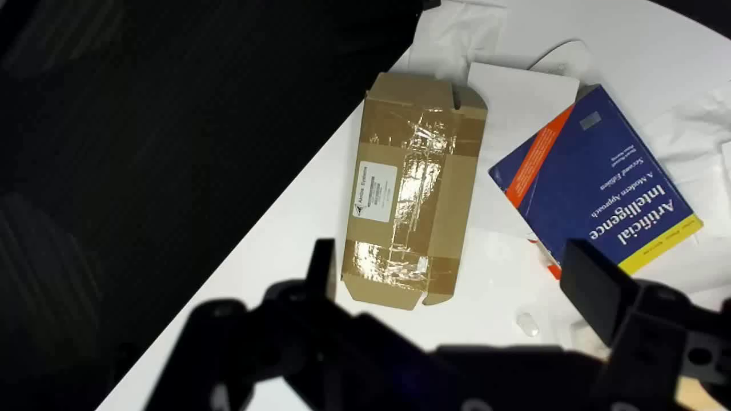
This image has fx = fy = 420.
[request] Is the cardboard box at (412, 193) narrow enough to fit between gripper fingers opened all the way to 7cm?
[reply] No.
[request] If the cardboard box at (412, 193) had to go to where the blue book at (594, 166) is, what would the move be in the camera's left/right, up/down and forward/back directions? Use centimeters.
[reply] right: 23.9, up: 3.6, forward: 1.8
